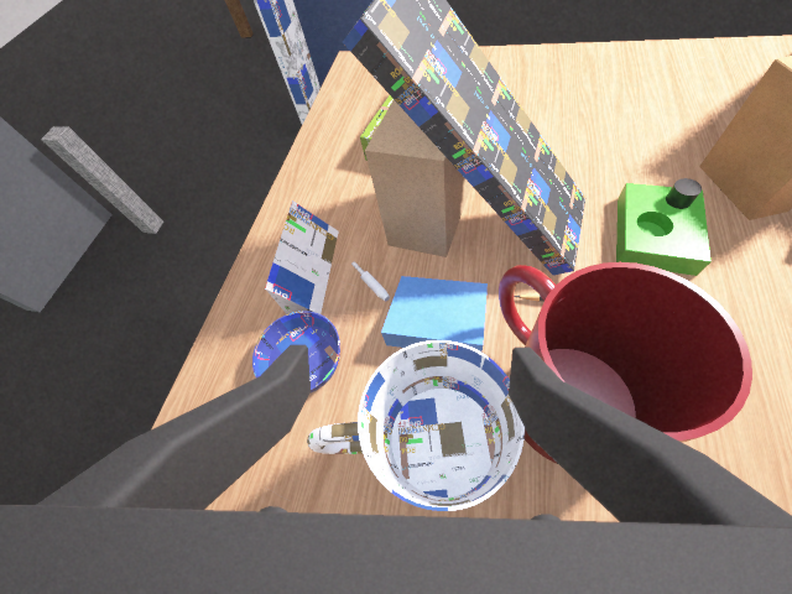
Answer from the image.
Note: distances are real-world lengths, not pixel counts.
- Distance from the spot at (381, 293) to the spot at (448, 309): 5.8 centimeters
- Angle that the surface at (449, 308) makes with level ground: 20 degrees
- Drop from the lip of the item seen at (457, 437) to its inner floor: 6.7 centimeters
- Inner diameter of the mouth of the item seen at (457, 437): 8.0 centimeters
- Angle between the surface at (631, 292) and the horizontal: 90 degrees
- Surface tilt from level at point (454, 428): 0 degrees
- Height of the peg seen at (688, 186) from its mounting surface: 1.5 centimeters
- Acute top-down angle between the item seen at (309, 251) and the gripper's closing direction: 86 degrees
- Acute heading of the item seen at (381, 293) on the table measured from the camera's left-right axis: 52 degrees
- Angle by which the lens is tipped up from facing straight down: 31 degrees
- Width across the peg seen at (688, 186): 1.9 centimeters
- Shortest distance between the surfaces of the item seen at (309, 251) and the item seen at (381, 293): 2.1 centimeters
